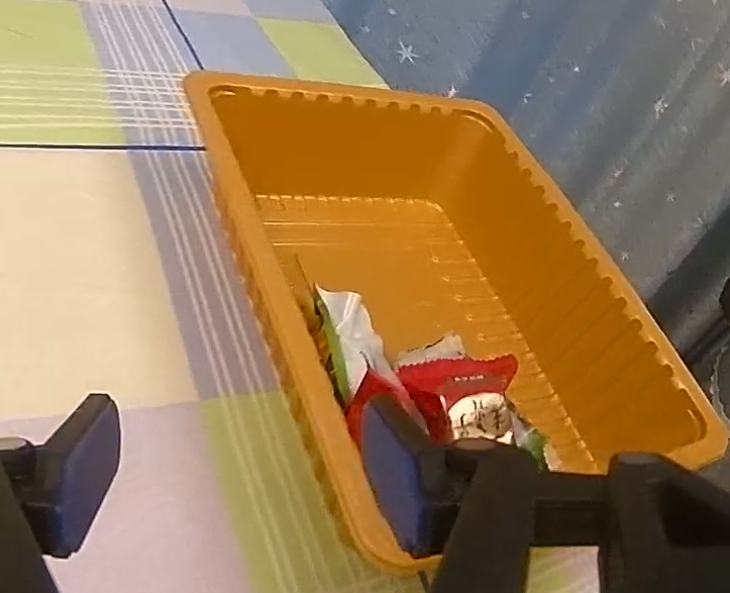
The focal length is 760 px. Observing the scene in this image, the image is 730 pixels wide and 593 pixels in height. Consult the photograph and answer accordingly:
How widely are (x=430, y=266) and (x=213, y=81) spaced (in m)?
0.169

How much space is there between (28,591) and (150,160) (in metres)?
0.383

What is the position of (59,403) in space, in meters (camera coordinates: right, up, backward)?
(-0.126, -0.046, -0.294)

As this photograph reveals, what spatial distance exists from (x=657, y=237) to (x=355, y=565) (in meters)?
0.999

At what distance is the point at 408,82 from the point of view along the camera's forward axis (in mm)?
975

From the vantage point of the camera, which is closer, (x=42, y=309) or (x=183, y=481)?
(x=183, y=481)

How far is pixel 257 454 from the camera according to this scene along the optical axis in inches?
12.60

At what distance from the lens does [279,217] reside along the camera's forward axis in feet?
1.405

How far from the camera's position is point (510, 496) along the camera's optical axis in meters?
0.093

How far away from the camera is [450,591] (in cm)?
7.0

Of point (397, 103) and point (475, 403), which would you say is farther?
point (397, 103)

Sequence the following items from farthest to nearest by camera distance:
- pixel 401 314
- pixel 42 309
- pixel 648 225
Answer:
pixel 648 225 > pixel 401 314 > pixel 42 309

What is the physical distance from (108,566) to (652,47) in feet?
3.399

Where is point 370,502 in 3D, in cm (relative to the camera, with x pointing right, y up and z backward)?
(0.3, -6.9, -24.7)

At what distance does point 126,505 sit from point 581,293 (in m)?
0.268

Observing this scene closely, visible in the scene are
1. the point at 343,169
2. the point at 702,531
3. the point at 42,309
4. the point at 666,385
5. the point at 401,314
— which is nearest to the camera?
the point at 702,531

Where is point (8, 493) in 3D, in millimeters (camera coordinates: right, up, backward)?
(-42, -25, -82)

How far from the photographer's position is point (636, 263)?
1193 mm

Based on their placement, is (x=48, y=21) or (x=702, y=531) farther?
(x=48, y=21)

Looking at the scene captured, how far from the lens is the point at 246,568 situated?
28.1 cm

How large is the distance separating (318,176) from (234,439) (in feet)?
0.610

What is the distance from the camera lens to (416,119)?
457mm

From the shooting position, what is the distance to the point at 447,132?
0.476m
